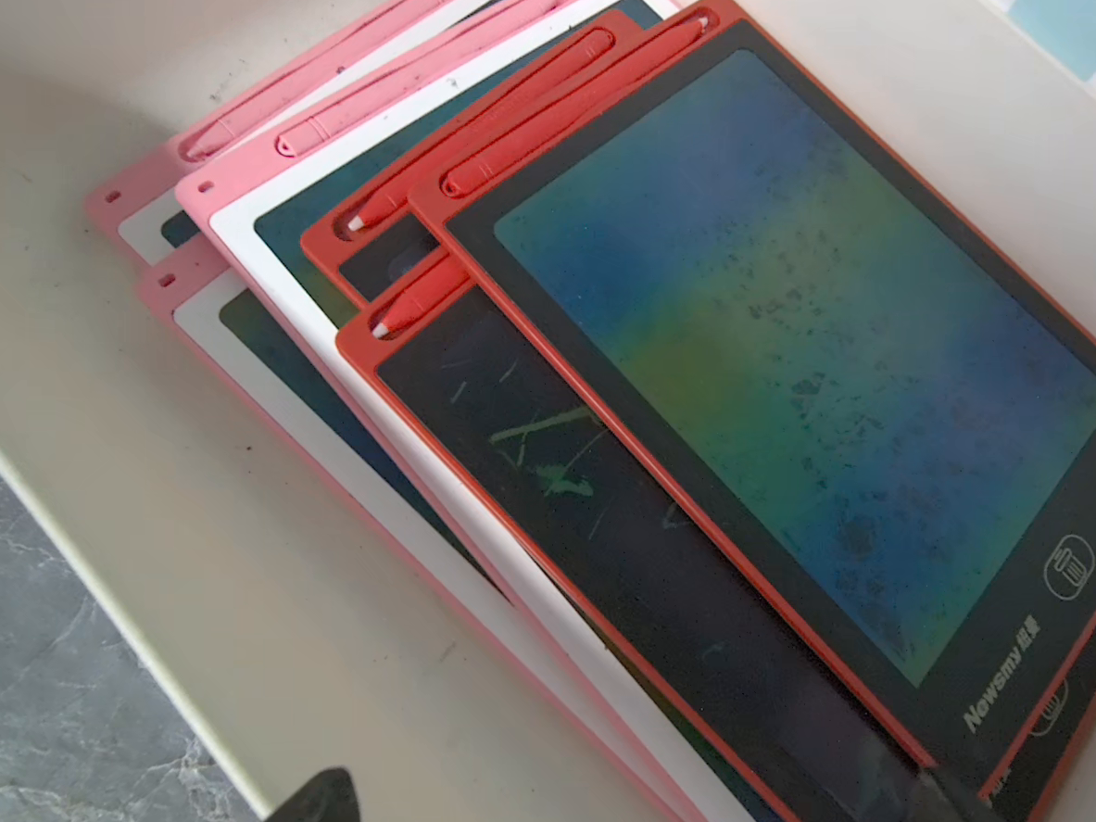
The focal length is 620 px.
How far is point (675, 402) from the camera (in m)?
0.174
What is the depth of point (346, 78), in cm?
21.5
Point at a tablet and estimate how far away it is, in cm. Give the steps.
Pixel: (923, 461)
Opposite edges: (591, 107), (1087, 632)
Apparent size = √((1087 - 591)² + (632 - 107)²) = 722 px
True size ≈ 20.7 cm
Depth = focal length × true size / apparent size = 620 × 20.7 / 722 = 17.8 cm
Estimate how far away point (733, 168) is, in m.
0.201
